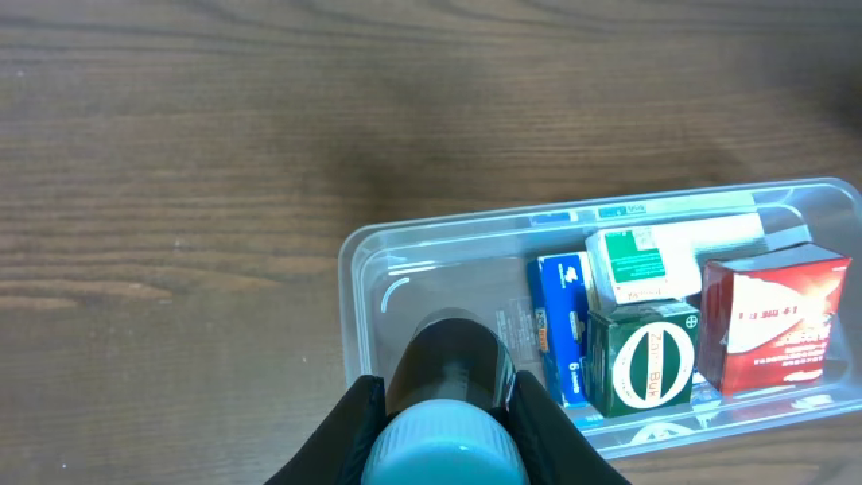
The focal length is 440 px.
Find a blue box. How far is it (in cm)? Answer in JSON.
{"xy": [559, 330], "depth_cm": 29.4}
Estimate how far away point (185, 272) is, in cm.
30.8
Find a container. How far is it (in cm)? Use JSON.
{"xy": [391, 275], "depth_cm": 32.2}
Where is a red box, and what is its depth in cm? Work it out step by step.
Location: (773, 324)
Opposite edges: (768, 387), (778, 249)
Size in the image = √((778 - 768)² + (387 - 249)²) = 138 px
Physical size ≈ 8.8 cm
Depth = focal length · physical size / size in the image = 440 · 8.8 / 138 = 28.1 cm
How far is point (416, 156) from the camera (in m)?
0.346
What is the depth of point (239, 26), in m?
0.357
